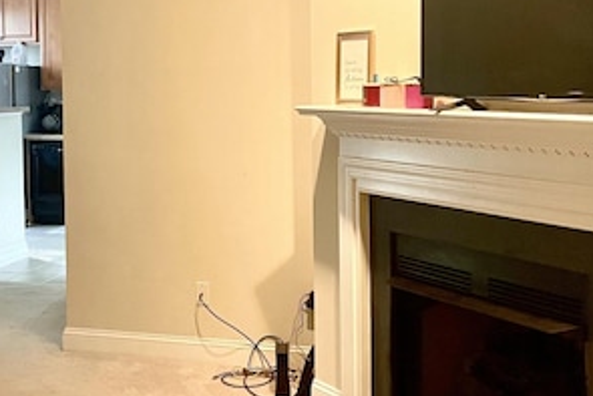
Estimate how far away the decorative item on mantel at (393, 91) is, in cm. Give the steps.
Opposite edges: (362, 96), (432, 97)
True size ≈ 24.4 cm
Size in the image = sqrt((432 - 362)^2 + (97 - 96)^2) = 70 px
Focal length ≈ 930 px
Depth = focal length * true size / size in the image = 930 * 24.4 / 70 = 324.2 cm
